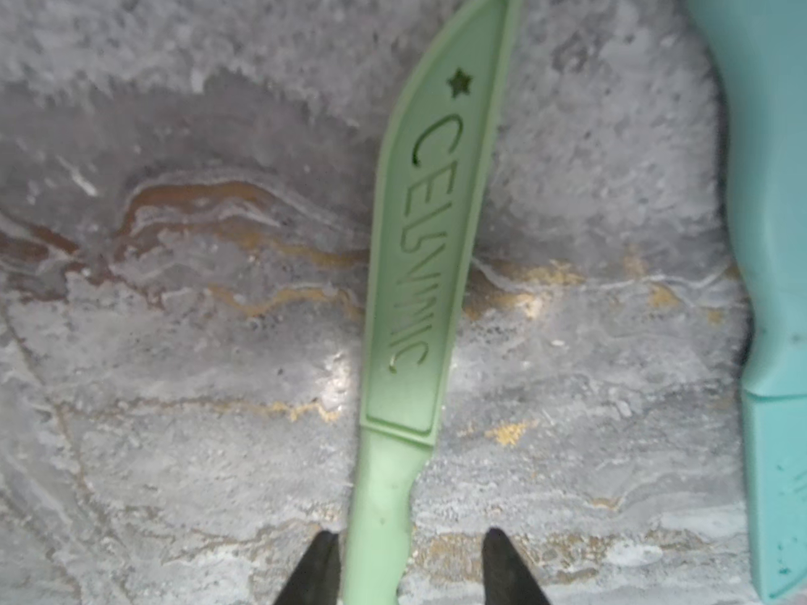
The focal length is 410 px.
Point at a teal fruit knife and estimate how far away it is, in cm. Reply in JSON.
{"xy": [437, 145], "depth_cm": 7.1}
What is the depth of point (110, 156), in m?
0.08
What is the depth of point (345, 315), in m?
0.09
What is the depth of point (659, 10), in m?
0.07
